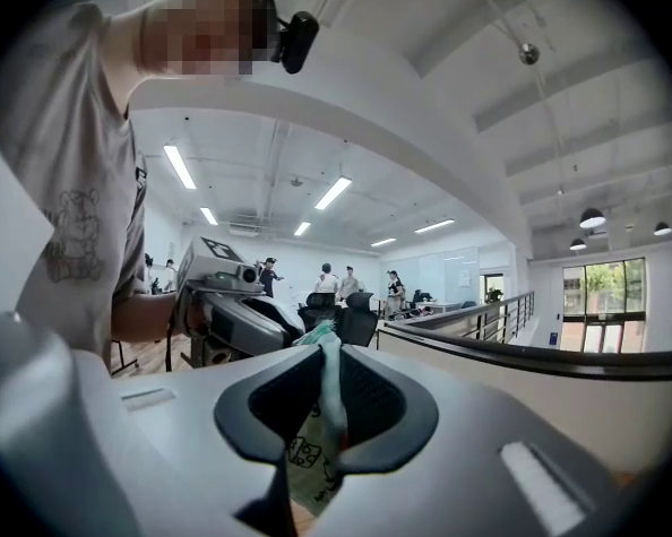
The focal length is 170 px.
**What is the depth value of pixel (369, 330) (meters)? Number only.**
1.351

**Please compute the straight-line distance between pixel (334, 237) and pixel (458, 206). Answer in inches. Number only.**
168.6

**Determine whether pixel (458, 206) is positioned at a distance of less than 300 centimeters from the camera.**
No.

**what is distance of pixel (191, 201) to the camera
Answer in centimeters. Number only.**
384.6

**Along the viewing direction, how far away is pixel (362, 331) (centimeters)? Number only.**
141.4

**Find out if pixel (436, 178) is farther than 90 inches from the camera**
No.

